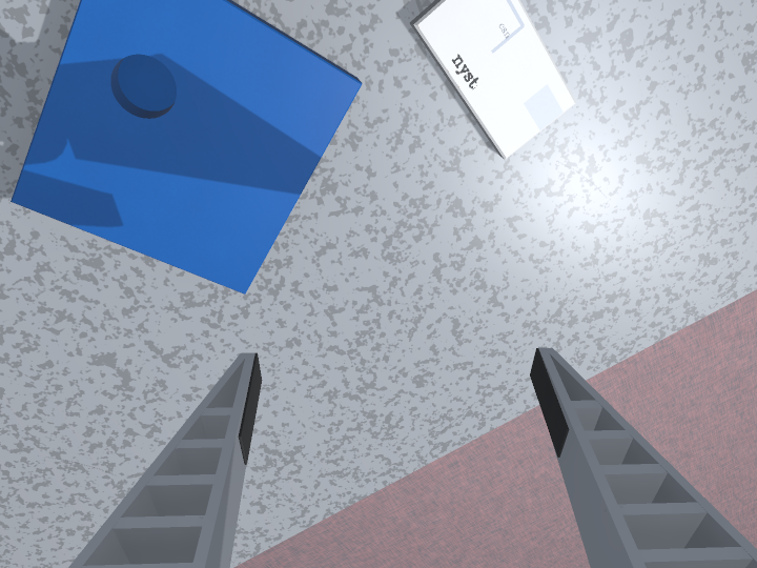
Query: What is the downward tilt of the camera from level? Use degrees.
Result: 58°
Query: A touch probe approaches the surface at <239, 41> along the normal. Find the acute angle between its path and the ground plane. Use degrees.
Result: 90°
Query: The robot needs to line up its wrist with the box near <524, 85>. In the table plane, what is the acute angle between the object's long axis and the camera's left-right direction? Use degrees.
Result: 52°
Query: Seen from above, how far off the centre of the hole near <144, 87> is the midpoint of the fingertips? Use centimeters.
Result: 9.2 cm
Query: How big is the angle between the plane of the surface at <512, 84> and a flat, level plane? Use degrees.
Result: 0°
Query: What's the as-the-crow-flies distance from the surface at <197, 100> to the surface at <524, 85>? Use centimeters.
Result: 11.1 cm
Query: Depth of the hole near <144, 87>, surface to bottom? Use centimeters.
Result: 1.0 cm
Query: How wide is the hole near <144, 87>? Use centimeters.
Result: 1.9 cm
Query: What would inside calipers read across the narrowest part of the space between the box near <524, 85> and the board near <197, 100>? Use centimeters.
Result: 2.4 cm
